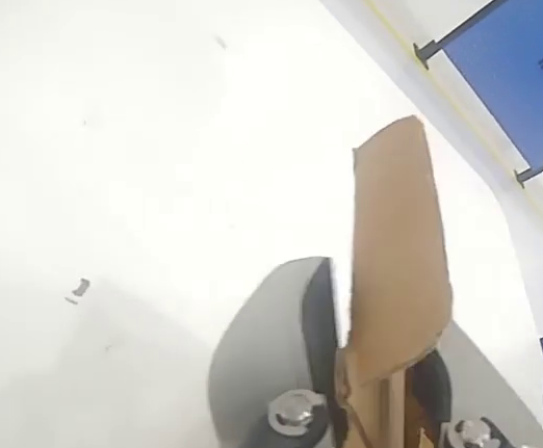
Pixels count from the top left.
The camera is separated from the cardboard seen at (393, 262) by 11.4 cm.
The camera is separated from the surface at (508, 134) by 366.9 cm.
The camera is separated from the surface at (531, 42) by 316.2 cm.
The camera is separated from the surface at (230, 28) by 37.0 cm.
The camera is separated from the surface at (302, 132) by 37.3 cm.
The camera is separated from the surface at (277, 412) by 9.1 cm.
